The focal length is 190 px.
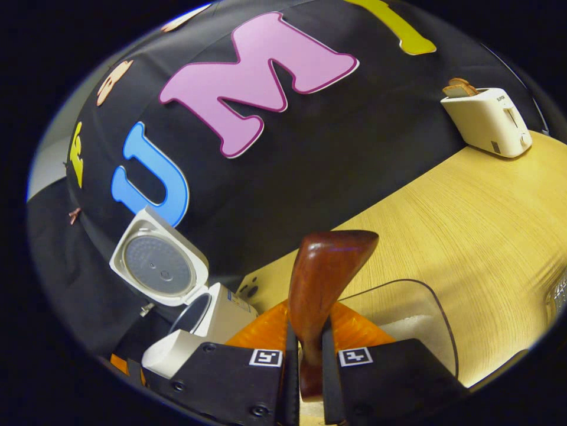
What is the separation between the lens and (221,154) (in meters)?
0.387

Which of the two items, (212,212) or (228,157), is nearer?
(228,157)

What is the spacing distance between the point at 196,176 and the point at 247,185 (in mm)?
130

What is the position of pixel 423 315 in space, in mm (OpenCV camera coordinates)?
(182, 154, 162)

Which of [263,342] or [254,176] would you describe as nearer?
[263,342]

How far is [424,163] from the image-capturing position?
1.210ft

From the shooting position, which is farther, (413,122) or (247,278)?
(247,278)

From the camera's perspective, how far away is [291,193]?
44.7 centimetres

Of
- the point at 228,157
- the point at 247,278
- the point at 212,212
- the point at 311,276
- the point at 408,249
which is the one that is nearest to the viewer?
the point at 311,276

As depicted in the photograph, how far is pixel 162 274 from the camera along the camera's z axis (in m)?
0.369

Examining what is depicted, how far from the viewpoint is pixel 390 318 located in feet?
0.651

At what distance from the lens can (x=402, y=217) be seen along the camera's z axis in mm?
356

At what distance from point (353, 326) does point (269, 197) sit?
392mm

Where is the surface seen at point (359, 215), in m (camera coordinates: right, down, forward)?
(0.209, 0.008, 0.485)

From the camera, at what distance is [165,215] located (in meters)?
0.474

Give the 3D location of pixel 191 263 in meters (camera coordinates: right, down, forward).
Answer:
(-0.211, 0.126, 0.378)

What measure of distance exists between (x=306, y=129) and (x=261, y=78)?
158 mm

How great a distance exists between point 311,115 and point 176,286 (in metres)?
0.546

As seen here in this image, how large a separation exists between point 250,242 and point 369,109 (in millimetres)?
498

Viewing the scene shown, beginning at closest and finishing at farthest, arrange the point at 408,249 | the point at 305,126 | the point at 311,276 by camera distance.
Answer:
the point at 311,276 → the point at 408,249 → the point at 305,126

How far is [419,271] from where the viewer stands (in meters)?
0.222

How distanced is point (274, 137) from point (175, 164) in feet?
0.839

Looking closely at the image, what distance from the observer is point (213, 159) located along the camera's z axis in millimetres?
394
